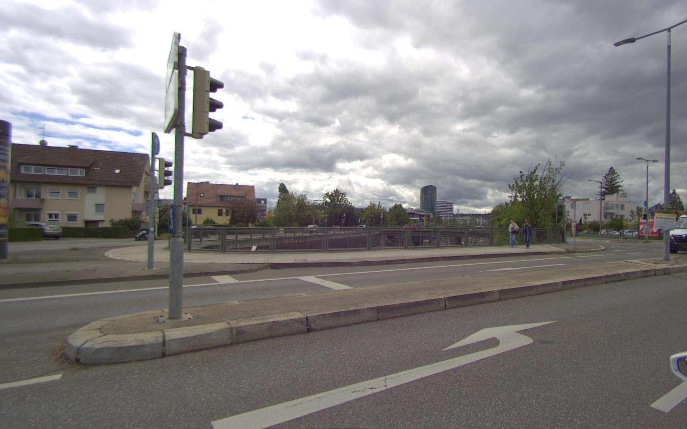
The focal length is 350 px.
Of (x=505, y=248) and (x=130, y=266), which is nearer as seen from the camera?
(x=130, y=266)

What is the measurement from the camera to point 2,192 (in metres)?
12.8

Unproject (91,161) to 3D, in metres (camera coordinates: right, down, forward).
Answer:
(-33.03, -7.00, 45.63)

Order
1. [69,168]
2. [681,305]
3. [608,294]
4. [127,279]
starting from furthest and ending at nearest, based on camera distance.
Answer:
[69,168] → [127,279] → [608,294] → [681,305]

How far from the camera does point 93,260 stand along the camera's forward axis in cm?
1291

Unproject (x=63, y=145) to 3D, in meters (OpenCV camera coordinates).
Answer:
(-37.46, -9.14, 46.75)

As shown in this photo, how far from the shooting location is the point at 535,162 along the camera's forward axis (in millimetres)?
27333

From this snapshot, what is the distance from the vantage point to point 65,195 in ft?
140

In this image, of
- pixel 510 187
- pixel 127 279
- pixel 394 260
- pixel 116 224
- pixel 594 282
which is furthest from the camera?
pixel 116 224

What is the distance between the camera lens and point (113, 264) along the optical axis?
1130 centimetres

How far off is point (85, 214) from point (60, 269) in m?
41.3

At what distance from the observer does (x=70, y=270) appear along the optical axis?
30.6 ft

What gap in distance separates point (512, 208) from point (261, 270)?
32.1 metres

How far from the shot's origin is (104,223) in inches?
1730

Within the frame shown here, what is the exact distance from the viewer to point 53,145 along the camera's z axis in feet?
151

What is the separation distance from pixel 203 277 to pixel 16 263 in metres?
7.38

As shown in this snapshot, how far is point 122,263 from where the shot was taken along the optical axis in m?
11.4

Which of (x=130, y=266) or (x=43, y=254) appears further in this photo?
(x=43, y=254)

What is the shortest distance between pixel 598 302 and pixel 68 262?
1517cm

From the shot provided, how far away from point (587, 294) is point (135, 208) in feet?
163

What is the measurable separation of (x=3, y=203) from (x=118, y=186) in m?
35.8

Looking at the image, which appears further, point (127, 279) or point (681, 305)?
point (127, 279)

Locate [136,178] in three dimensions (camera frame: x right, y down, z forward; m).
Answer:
(-26.92, -4.81, 45.31)
